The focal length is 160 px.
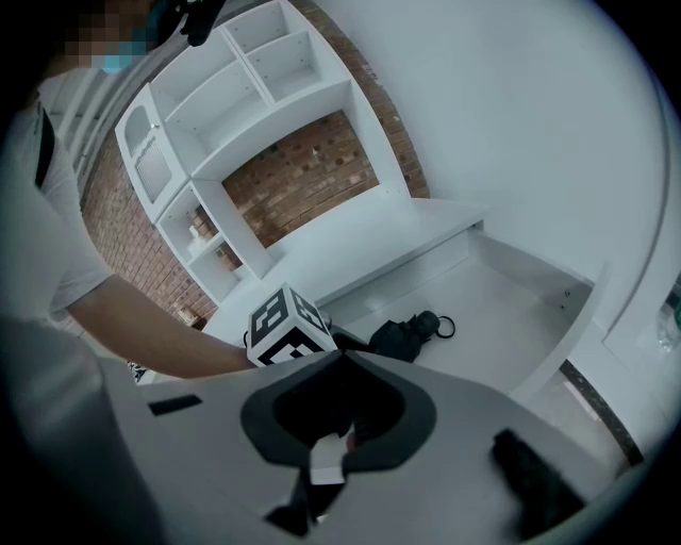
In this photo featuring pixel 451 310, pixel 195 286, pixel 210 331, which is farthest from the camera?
pixel 195 286

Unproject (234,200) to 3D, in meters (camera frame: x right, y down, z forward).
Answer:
(-0.603, -0.393, 0.756)

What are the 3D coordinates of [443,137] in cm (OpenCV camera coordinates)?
(45.7, -60.7, 53.5)

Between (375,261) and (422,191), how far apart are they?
2.842 feet

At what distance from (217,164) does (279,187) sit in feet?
1.102

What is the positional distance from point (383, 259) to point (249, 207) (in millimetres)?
838

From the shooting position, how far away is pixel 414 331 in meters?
0.240

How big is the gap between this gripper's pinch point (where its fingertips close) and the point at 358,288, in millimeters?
243

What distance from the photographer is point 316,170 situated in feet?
2.514

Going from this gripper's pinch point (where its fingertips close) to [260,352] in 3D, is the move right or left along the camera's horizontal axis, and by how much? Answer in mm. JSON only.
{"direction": "left", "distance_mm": 68}

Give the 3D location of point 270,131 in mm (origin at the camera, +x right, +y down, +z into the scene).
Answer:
(-294, -571, 502)

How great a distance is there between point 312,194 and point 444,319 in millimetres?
827

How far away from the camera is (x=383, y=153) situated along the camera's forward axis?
541mm

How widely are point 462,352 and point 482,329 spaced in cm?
5.7

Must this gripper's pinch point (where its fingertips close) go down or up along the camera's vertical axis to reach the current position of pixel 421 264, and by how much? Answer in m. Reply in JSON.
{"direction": "up", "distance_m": 0.068}

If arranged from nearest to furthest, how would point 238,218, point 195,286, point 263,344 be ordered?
point 263,344
point 238,218
point 195,286

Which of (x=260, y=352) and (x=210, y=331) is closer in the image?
(x=260, y=352)

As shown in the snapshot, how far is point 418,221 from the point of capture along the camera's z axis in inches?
14.44

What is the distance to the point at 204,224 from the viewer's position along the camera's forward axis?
2.517ft

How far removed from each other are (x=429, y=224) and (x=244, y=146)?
0.732 meters

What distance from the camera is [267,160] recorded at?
69.9 centimetres

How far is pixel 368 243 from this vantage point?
1.334 ft

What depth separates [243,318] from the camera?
410mm

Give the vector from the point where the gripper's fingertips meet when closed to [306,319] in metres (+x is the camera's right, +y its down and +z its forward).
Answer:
(-0.027, -0.007, 0.039)

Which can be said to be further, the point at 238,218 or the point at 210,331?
the point at 238,218

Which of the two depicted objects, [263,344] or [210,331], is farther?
[210,331]

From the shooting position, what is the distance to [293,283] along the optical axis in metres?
0.433
